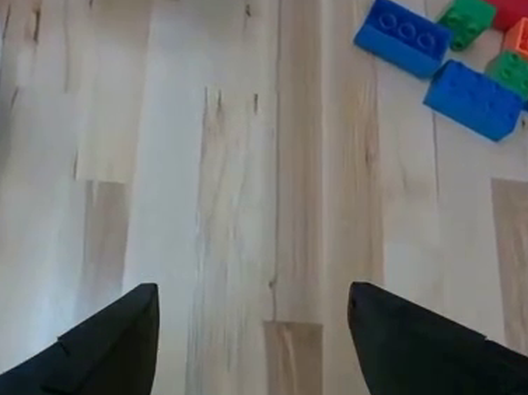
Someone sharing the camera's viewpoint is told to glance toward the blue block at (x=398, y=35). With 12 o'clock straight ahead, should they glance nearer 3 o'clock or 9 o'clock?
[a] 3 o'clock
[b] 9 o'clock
a
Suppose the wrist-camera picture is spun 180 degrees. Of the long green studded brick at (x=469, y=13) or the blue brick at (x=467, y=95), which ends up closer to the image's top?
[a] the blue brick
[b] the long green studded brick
a
